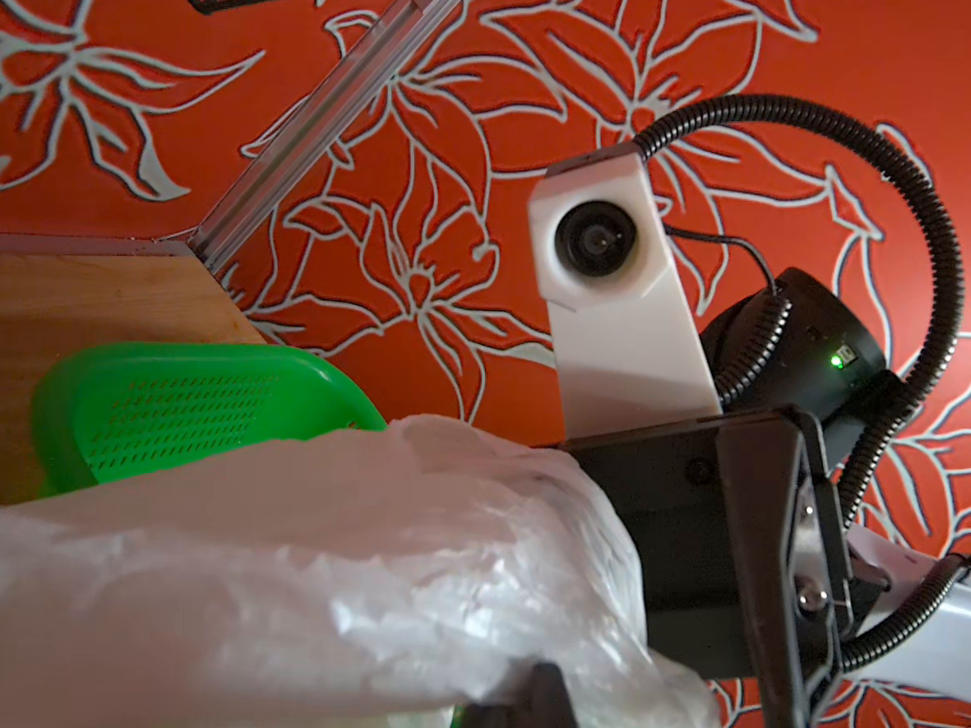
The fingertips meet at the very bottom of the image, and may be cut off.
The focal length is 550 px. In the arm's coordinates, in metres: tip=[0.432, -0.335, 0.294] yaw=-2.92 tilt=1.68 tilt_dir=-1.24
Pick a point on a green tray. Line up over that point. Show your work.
Green tray: pixel (136, 405)
Where the gripper would land: (526, 690)
Gap right in the picture ~ -0.136 m
Gap up in the picture ~ 0.239 m
Picture right, in the arm's axes = (cos(yaw), sin(yaw)) = (cos(-2.92), sin(-2.92)) = (-0.976, -0.220)
Picture up, in the arm's axes = (-sin(yaw), cos(yaw)) = (0.220, -0.976)
Move = gap right * picture right + gap up * picture up = -0.136 * (-0.976, -0.220) + 0.239 * (0.220, -0.976) = (0.185, -0.203) m
Target = tip + move = (0.432, -0.335) + (0.185, -0.203) = (0.617, -0.538) m
Distance to move = sqrt(0.185**2 + (-0.203)**2) = 0.275 m
Lined up before the move (within 0.02 m)? 0.275 >= 0.02, so no
